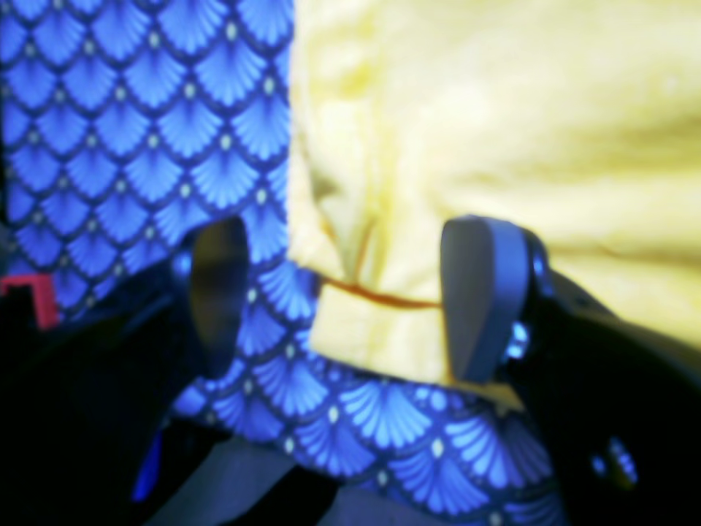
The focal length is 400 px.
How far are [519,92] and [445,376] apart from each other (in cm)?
8.8

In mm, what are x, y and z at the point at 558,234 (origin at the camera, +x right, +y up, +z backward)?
(60, 8, -115)

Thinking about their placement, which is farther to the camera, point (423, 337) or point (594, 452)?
point (423, 337)

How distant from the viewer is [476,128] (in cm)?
11.8

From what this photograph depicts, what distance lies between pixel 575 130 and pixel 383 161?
55 millimetres

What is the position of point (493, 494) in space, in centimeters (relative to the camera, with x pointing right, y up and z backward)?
(4.7, -7.7, -13.0)

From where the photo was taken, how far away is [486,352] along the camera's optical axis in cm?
8.3

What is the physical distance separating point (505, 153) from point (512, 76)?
21 millimetres

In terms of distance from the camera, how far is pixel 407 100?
0.410 ft

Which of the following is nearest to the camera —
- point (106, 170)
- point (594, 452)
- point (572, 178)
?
point (594, 452)

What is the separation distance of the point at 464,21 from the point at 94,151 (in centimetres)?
16.9

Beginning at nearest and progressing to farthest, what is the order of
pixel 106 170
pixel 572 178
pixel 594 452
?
pixel 594 452
pixel 572 178
pixel 106 170

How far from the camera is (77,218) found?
195mm

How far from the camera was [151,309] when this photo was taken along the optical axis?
76mm

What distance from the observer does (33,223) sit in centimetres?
20.8

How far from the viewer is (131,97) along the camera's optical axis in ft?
0.56

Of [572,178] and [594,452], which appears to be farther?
[572,178]

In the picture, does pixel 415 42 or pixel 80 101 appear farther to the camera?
pixel 80 101

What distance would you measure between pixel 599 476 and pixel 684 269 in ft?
0.23

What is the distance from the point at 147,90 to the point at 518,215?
0.511ft

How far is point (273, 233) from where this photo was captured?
0.501ft

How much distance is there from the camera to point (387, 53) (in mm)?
124

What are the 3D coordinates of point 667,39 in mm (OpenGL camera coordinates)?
(77, 54, -96)
